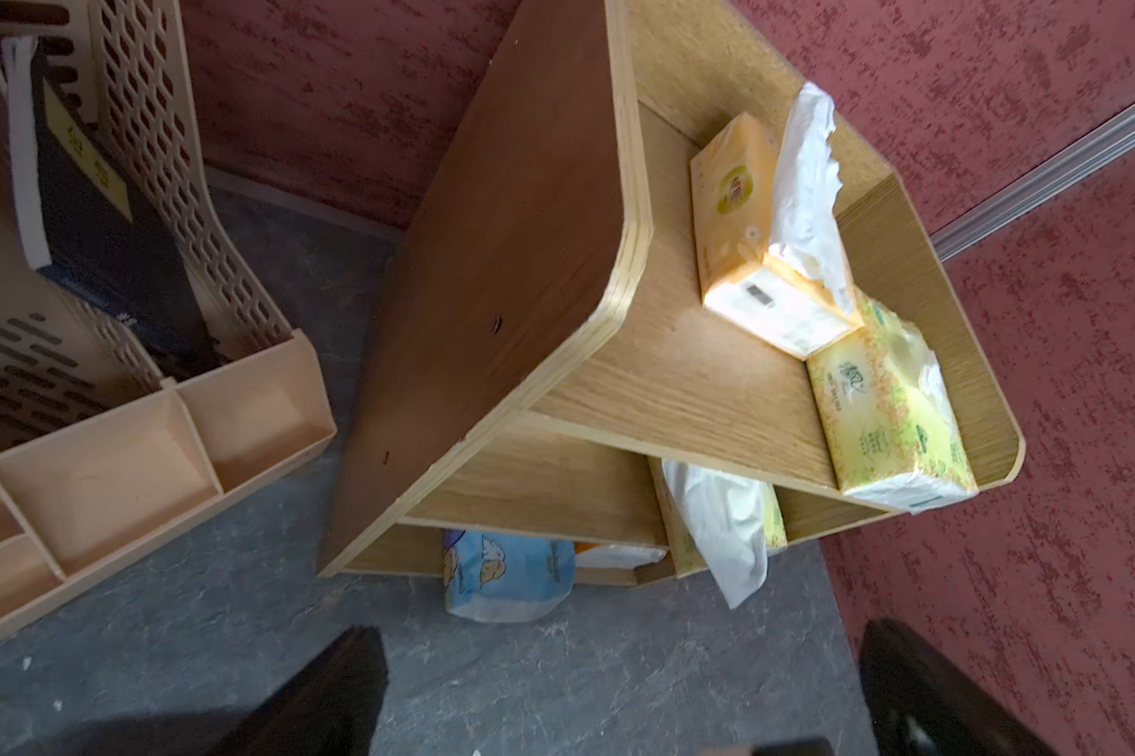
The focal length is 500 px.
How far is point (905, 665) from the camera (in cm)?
8.1
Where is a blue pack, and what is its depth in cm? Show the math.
Position in the image: (505, 575)
Edges: (442, 575), (575, 581)
Apparent size = sqrt((575 - 442)**2 + (581 - 575)**2) = 133 px
Real size ~ 11.4 cm
Distance = focal length * real size / apparent size = 500 * 11.4 / 133 = 42.9 cm
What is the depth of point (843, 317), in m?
0.302
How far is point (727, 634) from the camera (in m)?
0.627
